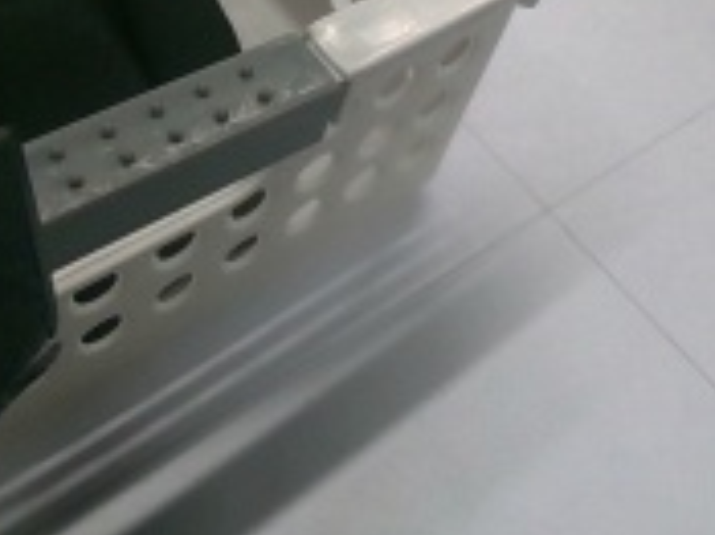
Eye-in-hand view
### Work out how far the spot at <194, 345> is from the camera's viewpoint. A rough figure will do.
~18 centimetres

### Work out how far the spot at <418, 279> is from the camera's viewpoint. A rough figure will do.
~20 centimetres

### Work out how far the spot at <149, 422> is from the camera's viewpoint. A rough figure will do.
~17 centimetres

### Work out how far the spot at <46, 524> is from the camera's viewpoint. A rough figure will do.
~16 centimetres

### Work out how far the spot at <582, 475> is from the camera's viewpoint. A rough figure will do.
~18 centimetres

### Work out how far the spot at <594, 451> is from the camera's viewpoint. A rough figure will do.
~18 centimetres

